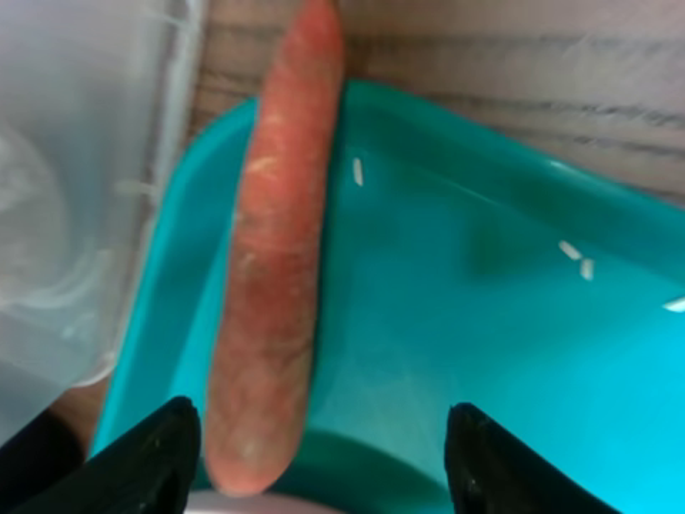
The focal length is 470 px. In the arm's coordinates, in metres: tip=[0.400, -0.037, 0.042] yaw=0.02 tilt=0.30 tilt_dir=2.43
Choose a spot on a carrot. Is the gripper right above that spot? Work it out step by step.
Carrot: pixel (263, 347)
Spot straight below the gripper: (355, 332)
Offset right in the picture ≈ -0.020 m
Offset up in the picture ≈ 0.005 m (measured parallel to the ground, though from here the point appears below the landing spot)
Picture right, in the arm's axes = (cos(yaw), sin(yaw)) = (cos(0.02), sin(0.02)) = (1.000, 0.020)
Picture up, in the arm's axes = (-sin(yaw), cos(yaw)) = (-0.020, 1.000)
Move = offset right × picture right + offset up × picture up = -0.020 × (1.000, 0.020) + 0.005 × (-0.020, 1.000) = (-0.020, 0.005) m
New position = tip + move = (0.400, -0.037) + (-0.020, 0.005) = (0.380, -0.032) m
Length of the move = √((-0.020)² + 0.005²) = 0.021 m
Lined up (within 0.02 m)? 0.021 ≥ 0.02, so no
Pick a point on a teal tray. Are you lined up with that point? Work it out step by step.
Teal tray: pixel (631, 386)
Spot straight below the gripper: (355, 332)
Offset right in the picture ≈ 0.076 m
Offset up in the picture ≈ -0.008 m
Picture right, in the arm's axes = (cos(yaw), sin(yaw)) = (cos(0.02), sin(0.02)) = (1.000, 0.020)
Picture up, in the arm's axes = (-sin(yaw), cos(yaw)) = (-0.020, 1.000)
Move = offset right × picture right + offset up × picture up = 0.076 × (1.000, 0.020) + (-0.008) × (-0.020, 1.000) = (0.076, -0.006) m
New position = tip + move = (0.400, -0.037) + (0.076, -0.006) = (0.476, -0.043) m
Length of the move = √(0.076² + (-0.006)²) = 0.076 m
Lined up (within 0.02 m)? 0.076 ≥ 0.02, so no
